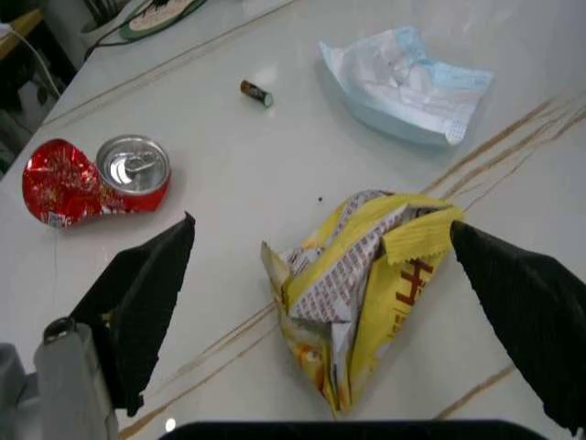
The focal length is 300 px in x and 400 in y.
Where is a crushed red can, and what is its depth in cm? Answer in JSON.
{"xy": [68, 190], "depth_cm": 25.0}
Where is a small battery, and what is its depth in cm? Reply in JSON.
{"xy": [249, 89], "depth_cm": 28.4}
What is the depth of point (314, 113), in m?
0.250
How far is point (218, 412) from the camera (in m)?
0.146
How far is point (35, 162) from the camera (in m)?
0.241
